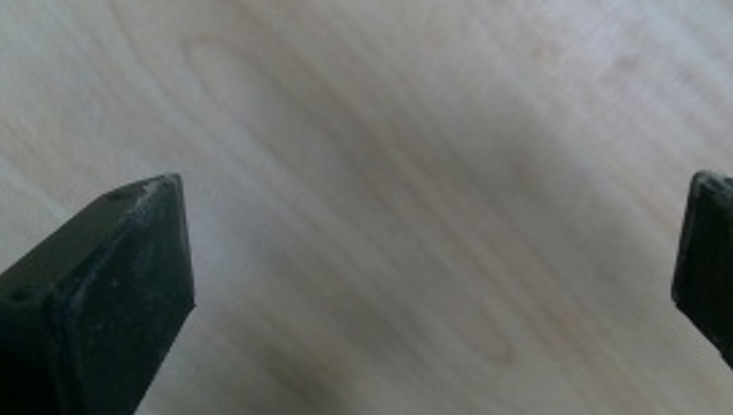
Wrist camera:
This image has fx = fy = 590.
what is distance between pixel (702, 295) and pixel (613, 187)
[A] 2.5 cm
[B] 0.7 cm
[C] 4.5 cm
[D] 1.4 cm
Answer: [C] 4.5 cm
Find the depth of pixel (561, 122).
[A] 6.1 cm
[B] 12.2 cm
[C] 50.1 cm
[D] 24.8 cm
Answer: [B] 12.2 cm
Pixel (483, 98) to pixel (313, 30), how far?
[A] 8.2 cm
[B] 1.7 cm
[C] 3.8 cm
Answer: [C] 3.8 cm
